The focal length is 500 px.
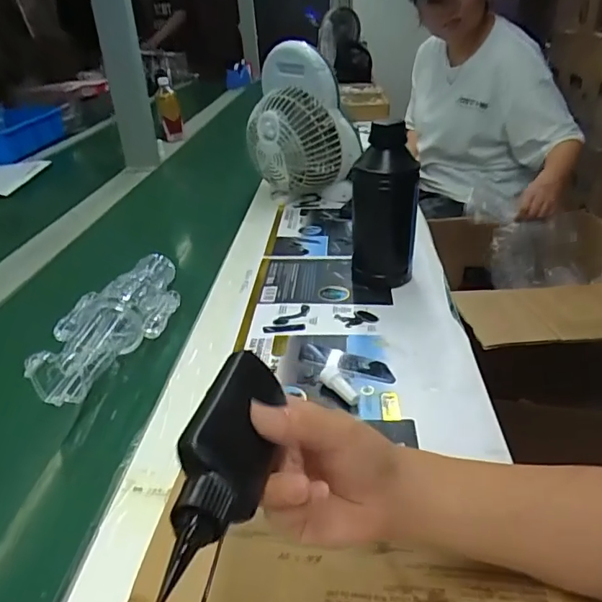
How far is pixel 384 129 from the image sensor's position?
2.023 feet

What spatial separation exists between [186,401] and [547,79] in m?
1.14

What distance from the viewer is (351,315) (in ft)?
2.13

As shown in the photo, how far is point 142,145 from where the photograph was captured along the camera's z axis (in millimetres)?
1434

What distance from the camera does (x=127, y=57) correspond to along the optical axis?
1.23 metres

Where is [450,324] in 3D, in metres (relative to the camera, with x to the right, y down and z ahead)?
(0.185, 0.029, 0.619)

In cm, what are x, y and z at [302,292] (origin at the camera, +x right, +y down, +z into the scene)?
(0.3, -1.2, 71.1)

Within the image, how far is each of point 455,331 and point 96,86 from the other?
204.5 centimetres

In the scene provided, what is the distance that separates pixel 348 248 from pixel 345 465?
1.888 ft

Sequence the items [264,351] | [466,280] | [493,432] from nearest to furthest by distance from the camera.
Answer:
[493,432] < [264,351] < [466,280]

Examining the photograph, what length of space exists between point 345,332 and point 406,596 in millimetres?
320

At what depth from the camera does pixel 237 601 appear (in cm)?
34.2

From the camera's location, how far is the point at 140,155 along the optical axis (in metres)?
1.46

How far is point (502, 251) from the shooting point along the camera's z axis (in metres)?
1.08

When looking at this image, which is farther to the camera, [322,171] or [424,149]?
[424,149]

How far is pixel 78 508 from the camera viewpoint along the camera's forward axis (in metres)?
0.61

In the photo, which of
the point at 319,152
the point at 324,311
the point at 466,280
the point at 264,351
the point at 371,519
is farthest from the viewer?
the point at 466,280

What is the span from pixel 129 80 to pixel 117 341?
36.91 inches

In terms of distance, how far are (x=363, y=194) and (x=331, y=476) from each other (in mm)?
440

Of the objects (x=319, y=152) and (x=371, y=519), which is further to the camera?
(x=319, y=152)

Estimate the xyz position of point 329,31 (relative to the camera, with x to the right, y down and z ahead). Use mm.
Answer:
(149, -1403, 2593)

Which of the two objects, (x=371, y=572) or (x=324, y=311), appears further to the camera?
(x=324, y=311)

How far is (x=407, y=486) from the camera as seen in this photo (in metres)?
0.31
